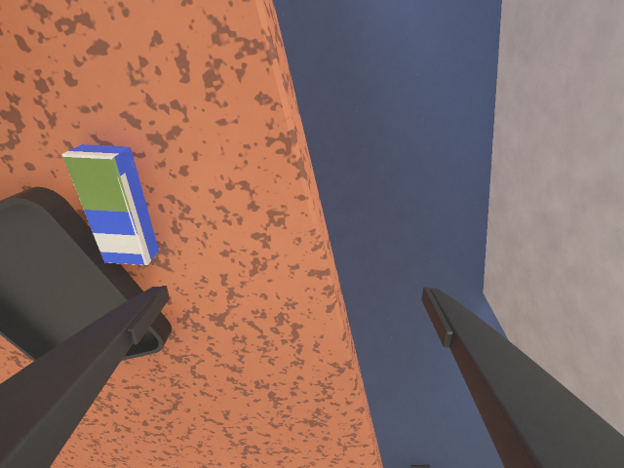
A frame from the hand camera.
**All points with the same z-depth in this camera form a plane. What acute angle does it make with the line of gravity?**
57°

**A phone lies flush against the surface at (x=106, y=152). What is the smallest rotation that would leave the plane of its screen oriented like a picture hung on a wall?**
2°

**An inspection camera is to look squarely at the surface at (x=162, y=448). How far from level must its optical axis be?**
90°

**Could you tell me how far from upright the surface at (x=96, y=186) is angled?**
90°

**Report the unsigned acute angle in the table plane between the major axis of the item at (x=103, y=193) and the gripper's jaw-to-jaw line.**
88°

